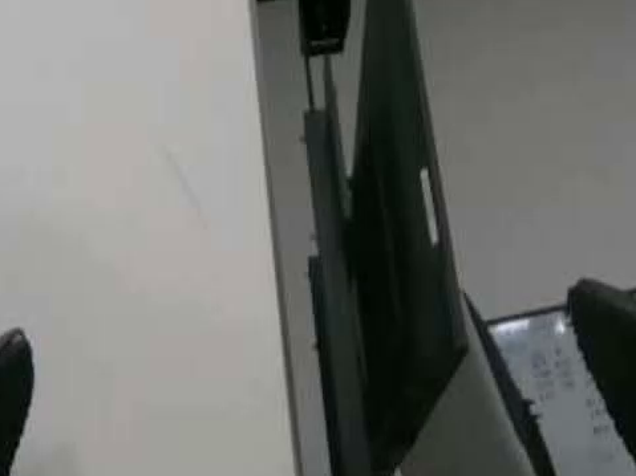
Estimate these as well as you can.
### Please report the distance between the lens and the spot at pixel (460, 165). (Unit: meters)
That's 3.186 m.

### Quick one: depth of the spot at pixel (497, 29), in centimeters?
337.1 cm or so.

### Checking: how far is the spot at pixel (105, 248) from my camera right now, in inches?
Roughly 35.8 in.

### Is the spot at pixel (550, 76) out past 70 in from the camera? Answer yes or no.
yes

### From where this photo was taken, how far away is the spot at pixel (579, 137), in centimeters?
Estimated at 323.0 cm.

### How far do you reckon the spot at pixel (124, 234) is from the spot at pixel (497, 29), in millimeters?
Somewhere around 2825 mm.

